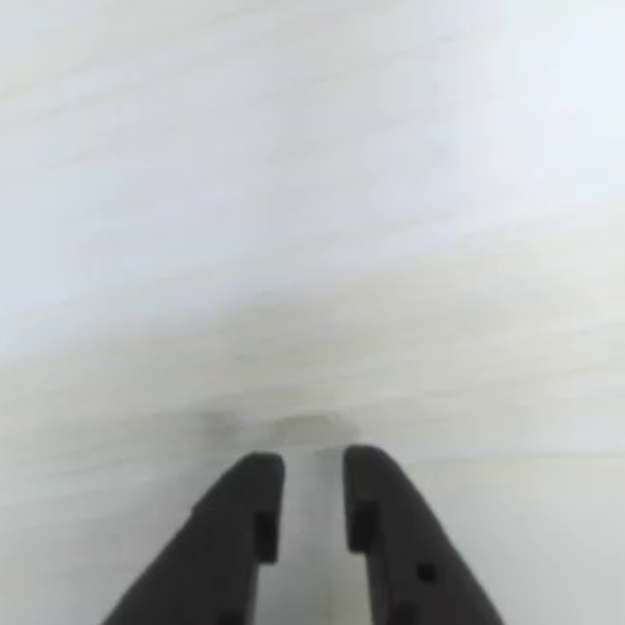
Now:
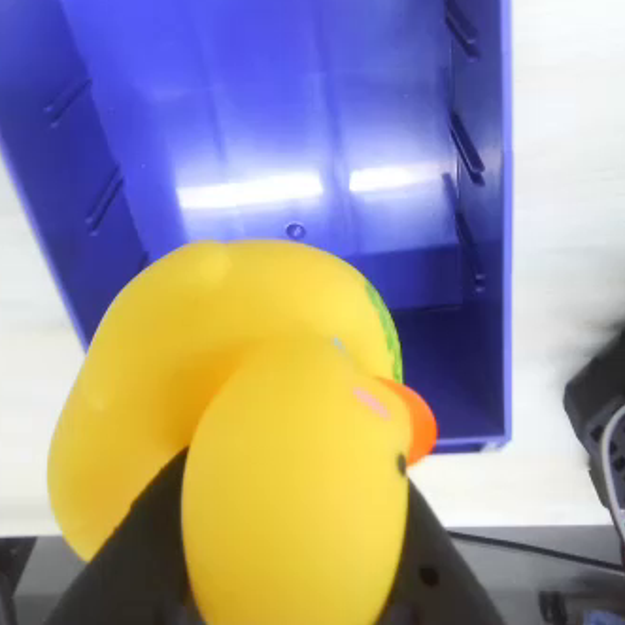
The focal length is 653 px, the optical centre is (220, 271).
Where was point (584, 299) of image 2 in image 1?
out of view
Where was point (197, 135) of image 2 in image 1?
out of view
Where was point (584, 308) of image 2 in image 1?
out of view
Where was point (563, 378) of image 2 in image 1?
out of view
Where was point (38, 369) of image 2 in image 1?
out of view
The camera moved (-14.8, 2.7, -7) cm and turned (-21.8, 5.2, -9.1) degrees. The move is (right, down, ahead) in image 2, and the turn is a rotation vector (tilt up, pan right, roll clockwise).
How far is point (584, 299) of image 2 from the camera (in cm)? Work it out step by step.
Same point in image 1: out of view, so can't triangulate
Depth by eye ≈ 22.5 cm
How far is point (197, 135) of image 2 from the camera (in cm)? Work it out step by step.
Same point in image 1: out of view, so can't triangulate
Depth by eye ≈ 21.4 cm
